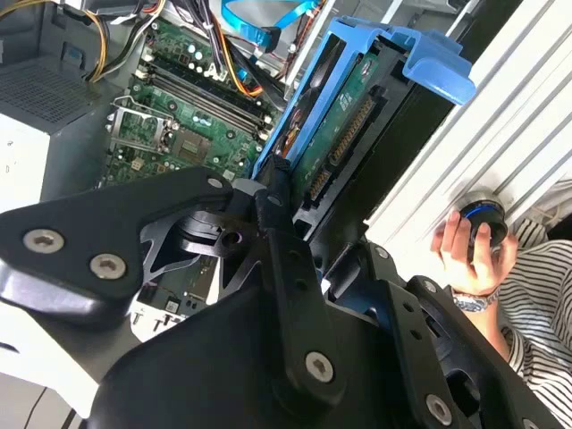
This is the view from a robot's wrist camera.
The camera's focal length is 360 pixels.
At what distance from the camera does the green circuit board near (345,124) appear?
11.8 cm

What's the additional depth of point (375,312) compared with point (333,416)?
3.6 cm

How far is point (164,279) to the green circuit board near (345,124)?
35.0 cm

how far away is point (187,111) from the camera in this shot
41.8 cm

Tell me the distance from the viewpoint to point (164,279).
41.1 cm

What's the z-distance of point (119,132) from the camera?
42.1 cm

